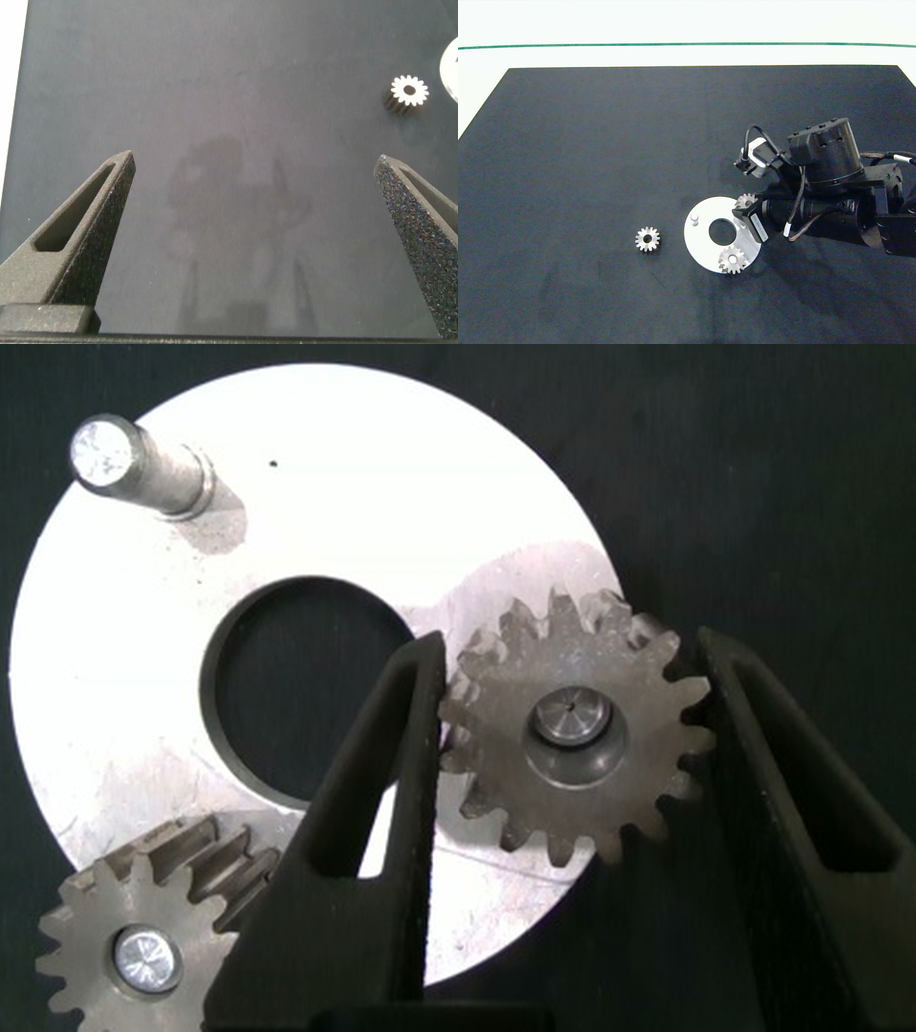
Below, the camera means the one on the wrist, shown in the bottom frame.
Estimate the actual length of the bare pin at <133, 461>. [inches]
1.1
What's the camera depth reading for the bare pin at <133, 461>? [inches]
5.2
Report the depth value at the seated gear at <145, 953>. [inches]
5.4
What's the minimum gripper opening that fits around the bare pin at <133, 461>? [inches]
0.5
